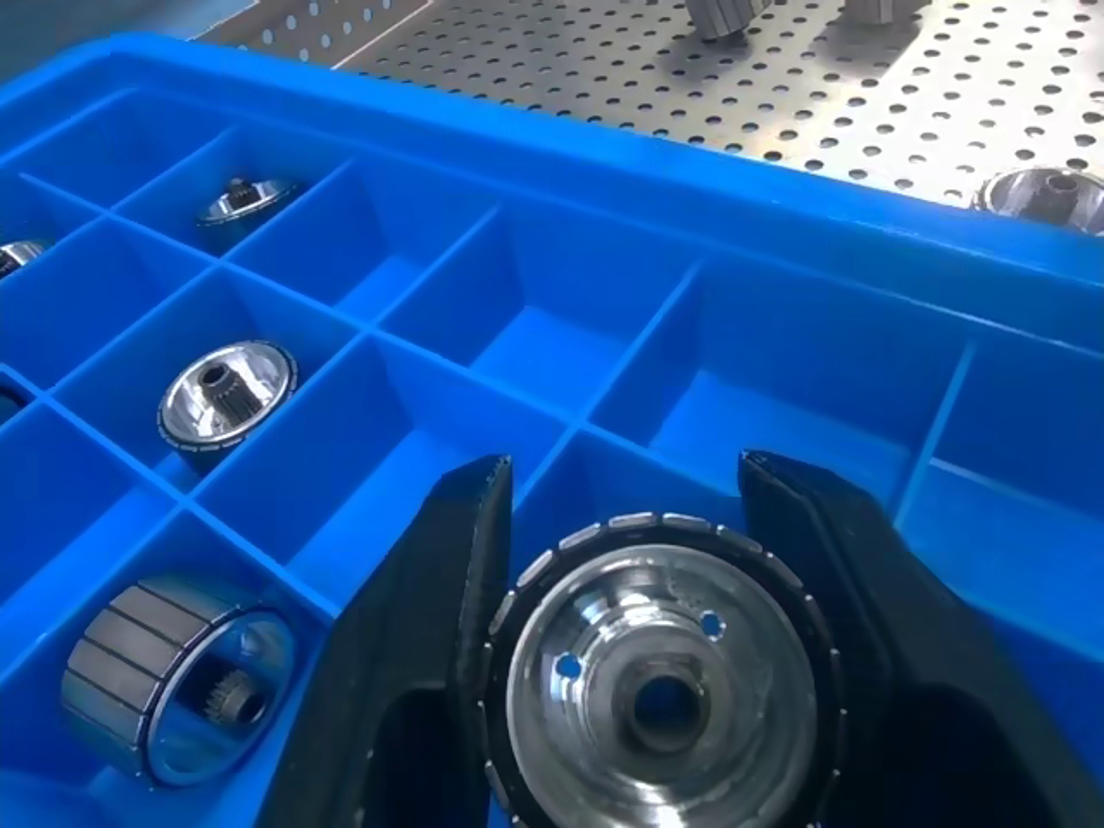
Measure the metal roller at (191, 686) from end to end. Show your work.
True size ≈ 3.7 cm
Edges: (93, 621), (259, 732)
Size in pixels = √((259 - 93)² + (732 - 621)²) = 200 px
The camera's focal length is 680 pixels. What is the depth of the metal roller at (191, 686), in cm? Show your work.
Depth = focal length · true size / size in pixels = 680 · 3.7 / 200 = 12.6 cm
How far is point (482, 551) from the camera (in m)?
0.082
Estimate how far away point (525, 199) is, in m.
0.167
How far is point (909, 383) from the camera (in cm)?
13.6
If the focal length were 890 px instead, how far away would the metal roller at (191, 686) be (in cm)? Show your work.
Depth = focal length · true size / size in pixels = 890 · 3.7 / 200 = 16.5 cm
